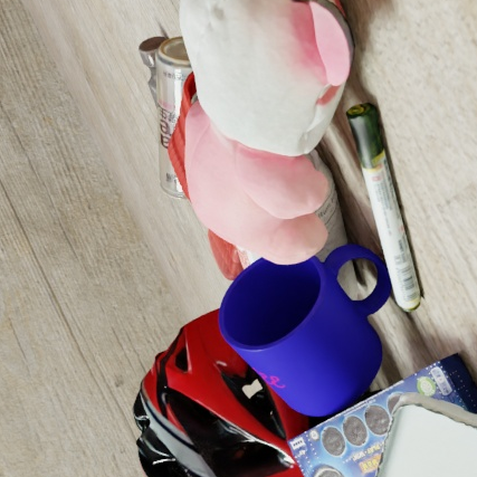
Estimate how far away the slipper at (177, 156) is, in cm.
82.0
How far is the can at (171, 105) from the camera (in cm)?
88.1
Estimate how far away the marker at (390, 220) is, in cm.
60.1
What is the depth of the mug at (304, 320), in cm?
68.1
